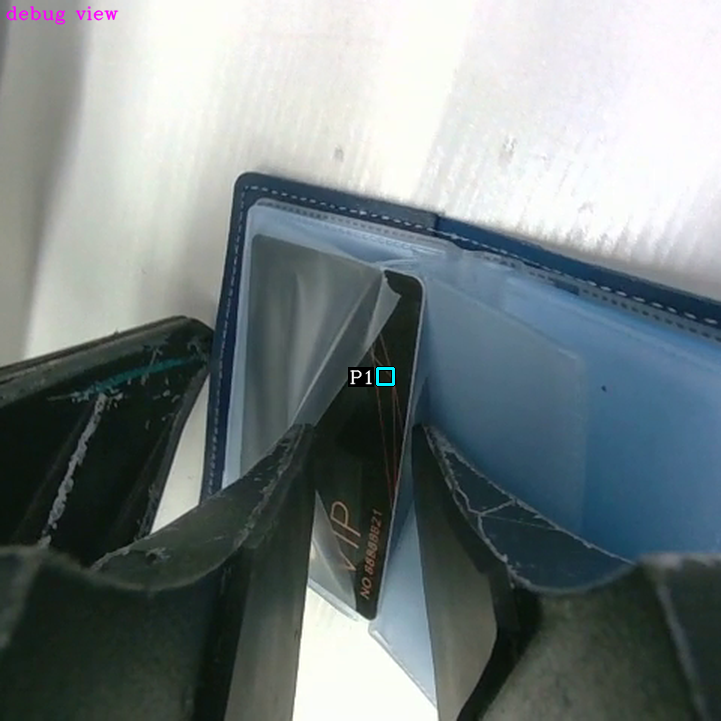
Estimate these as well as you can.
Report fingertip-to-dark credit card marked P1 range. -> 19 millimetres
